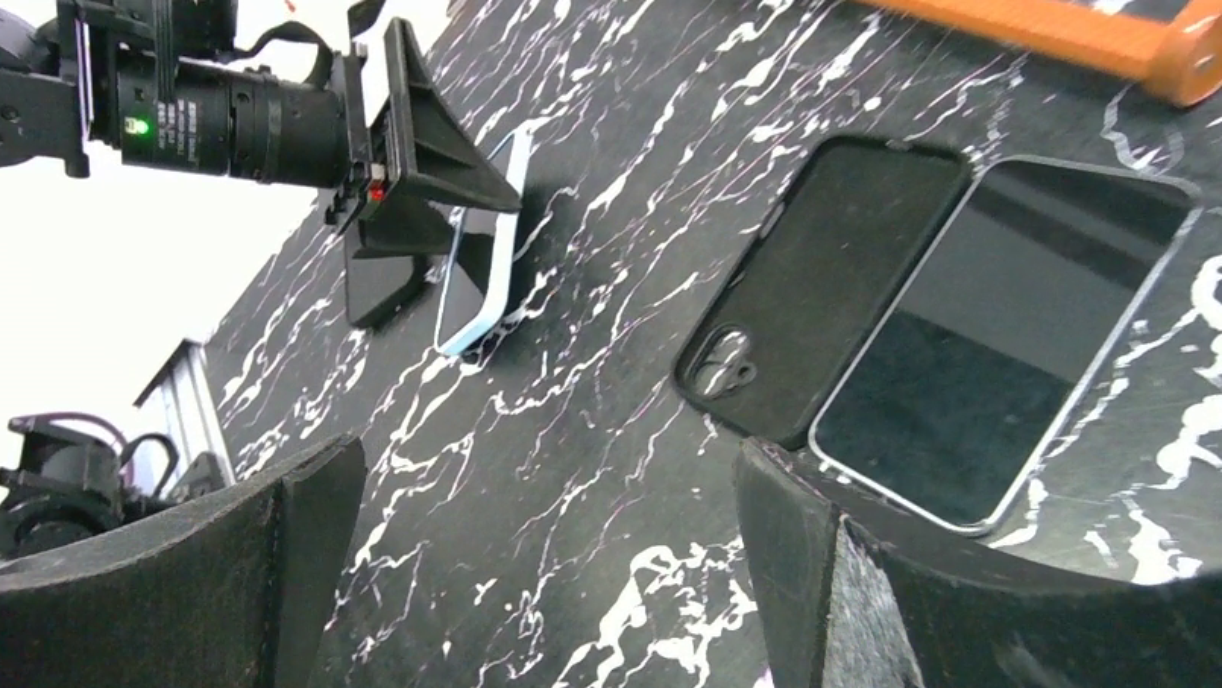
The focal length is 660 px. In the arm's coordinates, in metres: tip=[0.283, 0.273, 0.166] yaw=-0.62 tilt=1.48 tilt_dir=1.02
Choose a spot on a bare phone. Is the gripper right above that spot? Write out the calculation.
Bare phone: at (1005, 334)
Going straight down, the gripper lands at: (778, 590)
Offset right in the picture ≈ 0.104 m
Offset up in the picture ≈ 0.075 m
Picture right, in the arm's axes = (cos(yaw), sin(yaw)) = (cos(-0.62), sin(-0.62)) = (0.814, -0.581)
Picture up, in the arm's axes = (-sin(yaw), cos(yaw)) = (0.581, 0.814)
Move = offset right × picture right + offset up × picture up = 0.104 × (0.814, -0.581) + 0.075 × (0.581, 0.814) = (0.128, 0.001) m
Target = tip + move = (0.283, 0.273) + (0.128, 0.001) = (0.411, 0.274) m
Distance to move = √(0.128² + 0.001²) = 0.128 m
Lined up (within 0.02 m)? 0.128 ≥ 0.02, so no
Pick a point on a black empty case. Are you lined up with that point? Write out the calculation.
Black empty case: at (831, 281)
Going straight down, the gripper lands at: (778, 590)
Offset right in the picture ≈ 0.050 m
Offset up in the picture ≈ 0.125 m
Picture right, in the arm's axes = (cos(yaw), sin(yaw)) = (cos(-0.62), sin(-0.62)) = (0.814, -0.581)
Picture up, in the arm's axes = (-sin(yaw), cos(yaw)) = (0.581, 0.814)
Move = offset right × picture right + offset up × picture up = 0.050 × (0.814, -0.581) + 0.125 × (0.581, 0.814) = (0.113, 0.073) m
Target = tip + move = (0.283, 0.273) + (0.113, 0.073) = (0.396, 0.346) m
Distance to move = √(0.113² + 0.073²) = 0.135 m
Lined up (within 0.02 m)? 0.135 ≥ 0.02, so no
